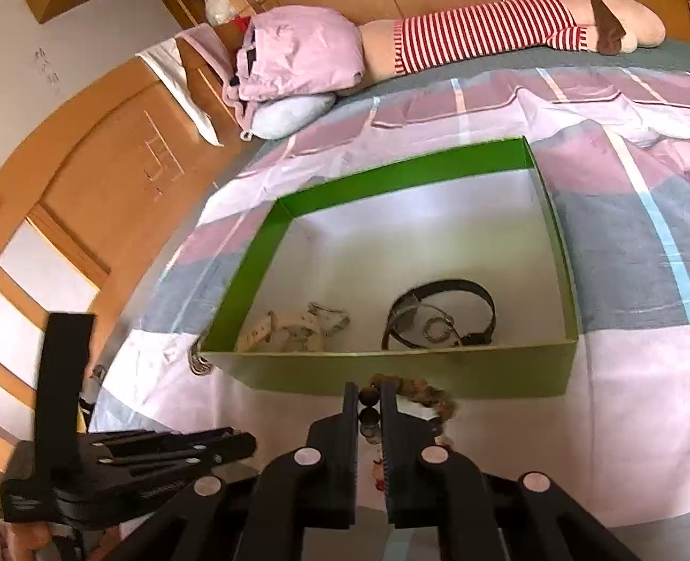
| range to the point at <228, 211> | 66 cm |
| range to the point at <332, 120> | 72 cm |
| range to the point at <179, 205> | 71 cm |
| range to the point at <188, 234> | 72 cm |
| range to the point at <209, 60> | 73 cm |
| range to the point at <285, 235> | 37 cm |
